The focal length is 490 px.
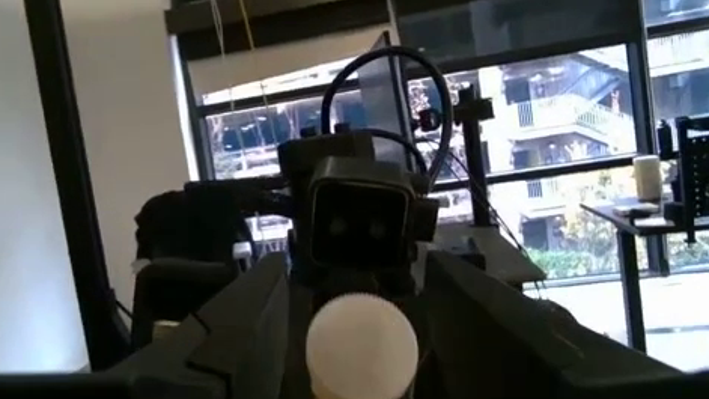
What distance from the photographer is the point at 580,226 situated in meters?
3.584

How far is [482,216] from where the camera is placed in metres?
1.487

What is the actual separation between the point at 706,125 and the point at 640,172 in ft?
2.232

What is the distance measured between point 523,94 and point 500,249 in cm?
261.2

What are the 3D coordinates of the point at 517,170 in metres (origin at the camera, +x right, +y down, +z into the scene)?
(1.157, -0.208, 3.578)

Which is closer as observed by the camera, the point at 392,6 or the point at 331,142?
the point at 331,142

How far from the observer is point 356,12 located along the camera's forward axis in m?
3.523

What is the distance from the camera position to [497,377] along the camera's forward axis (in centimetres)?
7.5

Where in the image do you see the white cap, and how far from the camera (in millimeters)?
(362,354), 113 millimeters

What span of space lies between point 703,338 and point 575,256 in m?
1.029

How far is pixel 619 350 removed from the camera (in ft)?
0.216

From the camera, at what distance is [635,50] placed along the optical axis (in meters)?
3.414

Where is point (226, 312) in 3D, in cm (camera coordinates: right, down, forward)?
(-2.0, 1.7, 7.4)

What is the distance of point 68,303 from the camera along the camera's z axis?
10.199ft

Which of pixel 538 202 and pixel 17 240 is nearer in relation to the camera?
pixel 17 240

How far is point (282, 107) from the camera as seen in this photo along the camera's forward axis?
3660 mm

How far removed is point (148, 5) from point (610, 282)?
386.5 centimetres

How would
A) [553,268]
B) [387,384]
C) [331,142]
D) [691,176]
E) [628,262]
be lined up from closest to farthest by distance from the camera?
[387,384] < [331,142] < [691,176] < [628,262] < [553,268]
